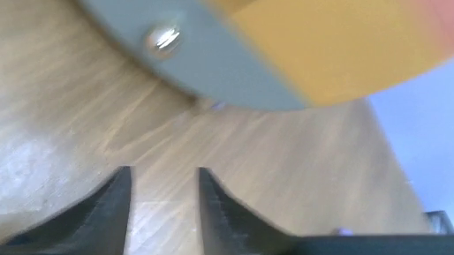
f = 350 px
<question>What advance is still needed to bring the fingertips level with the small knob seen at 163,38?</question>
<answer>100 mm in the pointing direction.</answer>
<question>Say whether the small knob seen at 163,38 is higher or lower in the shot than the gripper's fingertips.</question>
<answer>In the shot, the small knob seen at 163,38 appears higher than the gripper's fingertips.</answer>
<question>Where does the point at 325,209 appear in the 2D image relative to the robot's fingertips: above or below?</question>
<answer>The point at 325,209 appears below the robot's fingertips in the 2D image.</answer>
